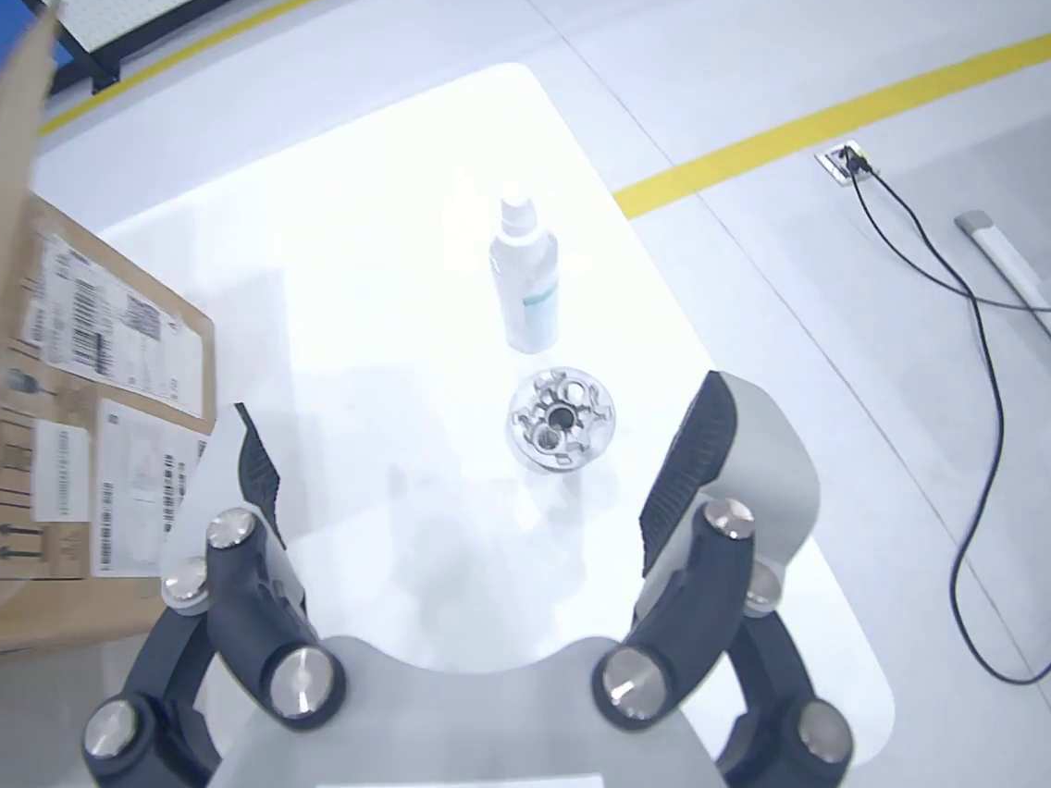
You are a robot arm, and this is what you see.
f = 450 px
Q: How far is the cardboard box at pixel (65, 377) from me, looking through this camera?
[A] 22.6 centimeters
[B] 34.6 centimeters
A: [A] 22.6 centimeters
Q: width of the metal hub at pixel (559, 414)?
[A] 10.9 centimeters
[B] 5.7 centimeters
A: [B] 5.7 centimeters
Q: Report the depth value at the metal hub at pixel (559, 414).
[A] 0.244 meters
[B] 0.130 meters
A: [A] 0.244 meters
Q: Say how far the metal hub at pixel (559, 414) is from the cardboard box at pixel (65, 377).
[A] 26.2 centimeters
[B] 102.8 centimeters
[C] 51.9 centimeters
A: [A] 26.2 centimeters
